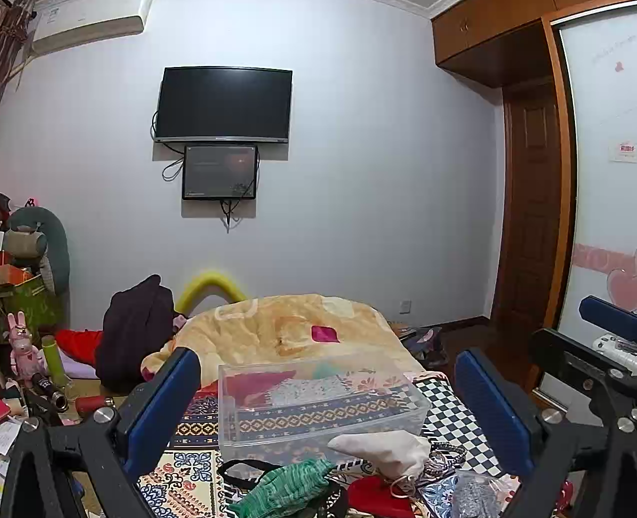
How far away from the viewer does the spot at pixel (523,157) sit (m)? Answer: approximately 1.89 metres
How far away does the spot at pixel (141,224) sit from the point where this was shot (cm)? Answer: approximately 149 centimetres
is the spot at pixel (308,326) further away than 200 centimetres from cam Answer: no
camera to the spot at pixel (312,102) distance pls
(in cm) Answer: approximately 165 centimetres
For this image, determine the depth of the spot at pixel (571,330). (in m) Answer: approximately 1.06 metres
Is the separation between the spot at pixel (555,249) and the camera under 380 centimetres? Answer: yes
